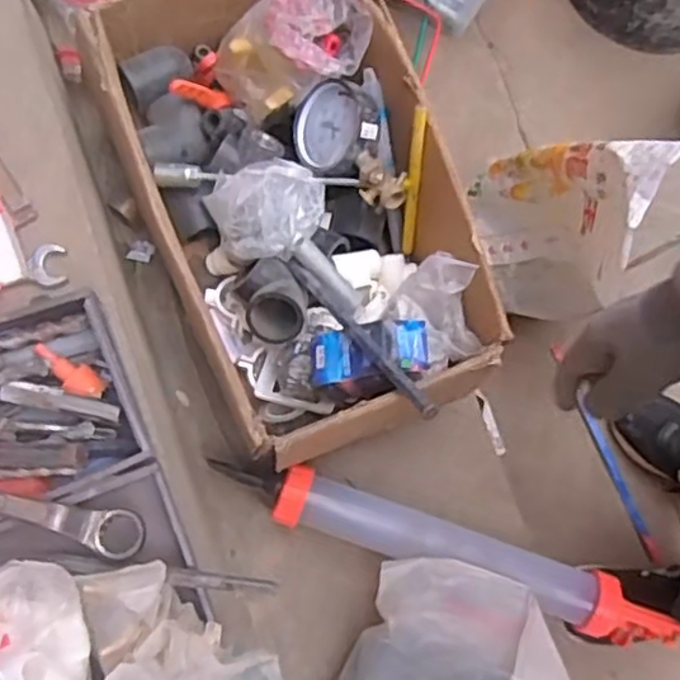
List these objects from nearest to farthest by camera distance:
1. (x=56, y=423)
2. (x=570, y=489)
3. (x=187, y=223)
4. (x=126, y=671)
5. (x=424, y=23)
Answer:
(x=126, y=671), (x=56, y=423), (x=187, y=223), (x=570, y=489), (x=424, y=23)

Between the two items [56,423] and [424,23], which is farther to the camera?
[424,23]

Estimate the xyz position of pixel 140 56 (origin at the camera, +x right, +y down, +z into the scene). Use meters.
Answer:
(-0.227, -0.322, 0.893)

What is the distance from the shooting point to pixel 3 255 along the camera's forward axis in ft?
2.245

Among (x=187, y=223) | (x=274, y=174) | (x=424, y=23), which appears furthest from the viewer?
(x=424, y=23)

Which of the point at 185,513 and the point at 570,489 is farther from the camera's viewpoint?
the point at 570,489

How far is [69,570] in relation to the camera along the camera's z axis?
602 mm

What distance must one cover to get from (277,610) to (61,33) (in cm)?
71.0

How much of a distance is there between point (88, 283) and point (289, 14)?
36.7 cm

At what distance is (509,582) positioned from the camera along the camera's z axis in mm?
841

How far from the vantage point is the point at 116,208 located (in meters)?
0.908

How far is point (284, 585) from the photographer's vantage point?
0.846 metres

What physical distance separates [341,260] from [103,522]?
0.410 metres

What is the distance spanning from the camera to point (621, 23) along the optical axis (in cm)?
120.7

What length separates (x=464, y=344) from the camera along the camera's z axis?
810mm

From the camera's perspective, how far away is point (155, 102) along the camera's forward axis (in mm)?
922

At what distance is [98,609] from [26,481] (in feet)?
0.383

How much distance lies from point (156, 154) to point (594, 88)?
0.710 meters

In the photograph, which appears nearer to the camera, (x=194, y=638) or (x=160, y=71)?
(x=194, y=638)

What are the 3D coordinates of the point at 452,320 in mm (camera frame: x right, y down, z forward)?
(113, -20, 811)

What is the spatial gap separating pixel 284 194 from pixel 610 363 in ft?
1.337

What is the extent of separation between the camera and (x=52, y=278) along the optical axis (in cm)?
69.9

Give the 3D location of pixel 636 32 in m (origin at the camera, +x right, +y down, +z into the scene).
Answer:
(0.444, -0.463, 1.209)
